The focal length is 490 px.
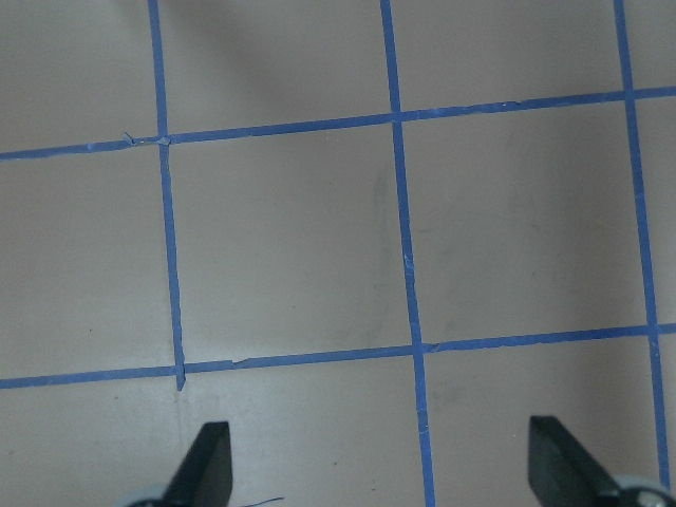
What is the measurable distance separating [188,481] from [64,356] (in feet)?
1.570

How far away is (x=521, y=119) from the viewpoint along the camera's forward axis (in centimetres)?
50.1

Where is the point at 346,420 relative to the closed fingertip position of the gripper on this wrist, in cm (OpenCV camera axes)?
(-0.5, 11.4, 34.4)

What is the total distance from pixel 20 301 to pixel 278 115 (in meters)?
0.335

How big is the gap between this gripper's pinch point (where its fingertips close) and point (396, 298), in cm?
34.7

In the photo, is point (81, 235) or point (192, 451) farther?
point (81, 235)

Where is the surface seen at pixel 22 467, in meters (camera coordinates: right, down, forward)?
(-0.335, 0.226, 0.515)

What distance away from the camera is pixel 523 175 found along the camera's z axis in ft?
1.643

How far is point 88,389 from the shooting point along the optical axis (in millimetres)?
513

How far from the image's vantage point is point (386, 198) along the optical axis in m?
0.505

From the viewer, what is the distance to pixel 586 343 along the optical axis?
0.497 metres

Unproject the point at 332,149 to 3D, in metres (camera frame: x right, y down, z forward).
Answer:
(-0.008, -0.108, 0.507)

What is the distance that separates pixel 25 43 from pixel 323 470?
0.548 m

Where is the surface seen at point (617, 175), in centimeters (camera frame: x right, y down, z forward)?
(28.1, -7.9, 49.8)

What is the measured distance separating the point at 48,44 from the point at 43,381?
357 millimetres

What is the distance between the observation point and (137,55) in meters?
0.515

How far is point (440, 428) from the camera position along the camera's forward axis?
19.74 inches

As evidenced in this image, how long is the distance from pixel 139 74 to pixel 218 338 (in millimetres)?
288

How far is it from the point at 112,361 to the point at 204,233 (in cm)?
16.5

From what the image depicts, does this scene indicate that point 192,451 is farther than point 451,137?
No

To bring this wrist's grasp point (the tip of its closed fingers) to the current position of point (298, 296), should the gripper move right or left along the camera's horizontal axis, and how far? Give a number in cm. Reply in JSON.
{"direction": "left", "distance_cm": 5.5}

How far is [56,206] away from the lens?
516 mm

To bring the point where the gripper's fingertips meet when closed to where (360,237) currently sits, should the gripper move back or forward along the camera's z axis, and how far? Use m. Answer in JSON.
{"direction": "forward", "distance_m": 0.346}

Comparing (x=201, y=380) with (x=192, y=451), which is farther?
(x=201, y=380)

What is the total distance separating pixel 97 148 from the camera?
1.690 ft
